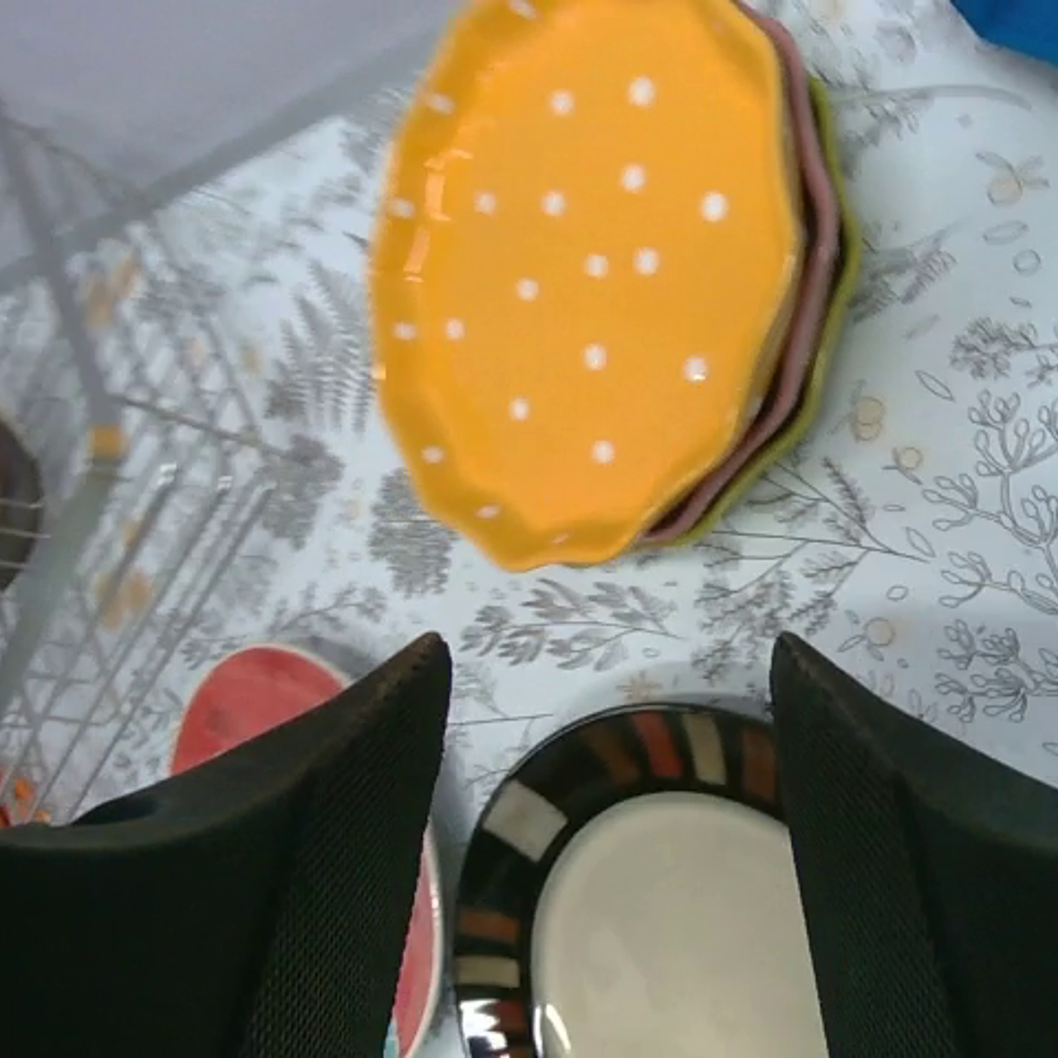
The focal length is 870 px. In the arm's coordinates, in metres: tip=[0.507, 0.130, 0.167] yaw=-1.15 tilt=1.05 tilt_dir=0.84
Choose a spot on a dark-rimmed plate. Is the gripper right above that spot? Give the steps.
Dark-rimmed plate: at (686, 754)
Where the gripper would land: (891, 617)
Error right in the picture ≈ -0.064 m
Error up in the picture ≈ -0.047 m
Picture right, in the arm's axes = (cos(yaw), sin(yaw)) = (cos(-1.15), sin(-1.15)) = (0.408, -0.913)
Picture up, in the arm's axes = (-sin(yaw), cos(yaw)) = (0.913, 0.408)
Move = error right × picture right + error up × picture up = -0.064 × (0.408, -0.913) + (-0.047) × (0.913, 0.408) = (-0.069, 0.039) m
Target = tip + move = (0.507, 0.130) + (-0.069, 0.039) = (0.438, 0.169) m
Length of the move = √((-0.069)² + 0.039²) = 0.079 m
Lined up (within 0.02 m)? 0.079 ≥ 0.02, so no
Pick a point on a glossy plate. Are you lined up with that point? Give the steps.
Glossy plate: at (587, 254)
Where the gripper would land: (891, 617)
Error right in the picture ≈ -0.080 m
Error up in the picture ≈ 0.116 m
Picture right, in the arm's axes = (cos(yaw), sin(yaw)) = (cos(-1.15), sin(-1.15)) = (0.408, -0.913)
Picture up, in the arm's axes = (-sin(yaw), cos(yaw)) = (0.913, 0.408)
Move = error right × picture right + error up × picture up = -0.080 × (0.408, -0.913) + 0.116 × (0.913, 0.408) = (0.073, 0.120) m
Target = tip + move = (0.507, 0.130) + (0.073, 0.120) = (0.580, 0.250) m
Length of the move = √(0.073² + 0.120²) = 0.140 m
Lined up (within 0.02 m)? 0.140 ≥ 0.02, so no
